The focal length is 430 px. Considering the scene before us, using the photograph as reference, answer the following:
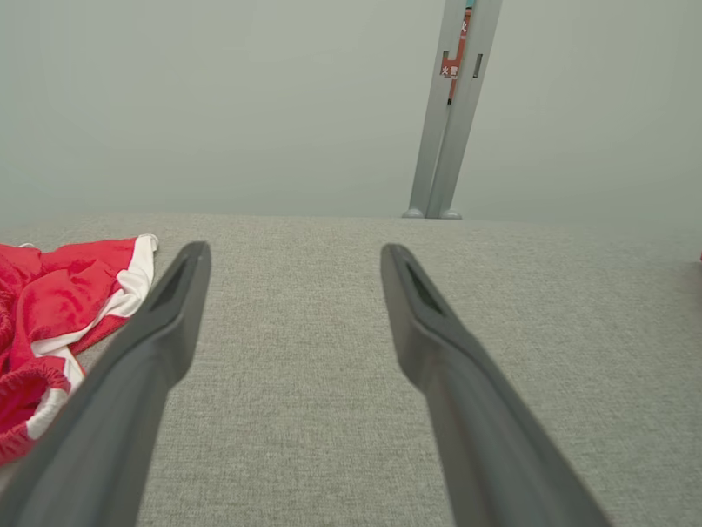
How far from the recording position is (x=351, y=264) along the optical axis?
1.161 ft

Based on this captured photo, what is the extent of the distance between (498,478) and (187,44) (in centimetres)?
66.7

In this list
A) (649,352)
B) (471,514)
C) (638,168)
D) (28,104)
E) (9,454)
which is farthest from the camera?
(638,168)

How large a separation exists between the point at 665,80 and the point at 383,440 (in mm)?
775

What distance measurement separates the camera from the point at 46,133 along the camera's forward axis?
1.971ft

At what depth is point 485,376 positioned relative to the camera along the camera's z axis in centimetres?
7.8

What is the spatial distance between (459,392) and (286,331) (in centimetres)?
20.9

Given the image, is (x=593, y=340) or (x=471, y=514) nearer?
(x=471, y=514)

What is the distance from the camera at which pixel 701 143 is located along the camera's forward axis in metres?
0.783

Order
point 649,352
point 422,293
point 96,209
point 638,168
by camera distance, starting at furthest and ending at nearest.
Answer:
1. point 638,168
2. point 96,209
3. point 649,352
4. point 422,293

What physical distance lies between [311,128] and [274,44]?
137 millimetres

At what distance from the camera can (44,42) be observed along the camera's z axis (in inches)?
20.96

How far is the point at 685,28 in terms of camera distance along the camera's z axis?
26.44 inches

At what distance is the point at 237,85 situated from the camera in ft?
2.012

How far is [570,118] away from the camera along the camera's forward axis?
28.46 inches

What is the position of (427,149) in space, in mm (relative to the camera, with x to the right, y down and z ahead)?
(124, -188, 717)

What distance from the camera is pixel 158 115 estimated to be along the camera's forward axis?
61.7 centimetres

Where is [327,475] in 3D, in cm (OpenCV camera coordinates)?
(-1.1, 9.8, 20.4)

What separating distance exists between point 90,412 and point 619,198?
923 mm

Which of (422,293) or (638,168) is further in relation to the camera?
(638,168)

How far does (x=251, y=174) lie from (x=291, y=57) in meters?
0.197

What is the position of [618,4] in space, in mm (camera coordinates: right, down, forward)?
(383, -371, 639)

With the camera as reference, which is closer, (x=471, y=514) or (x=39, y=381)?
(x=471, y=514)
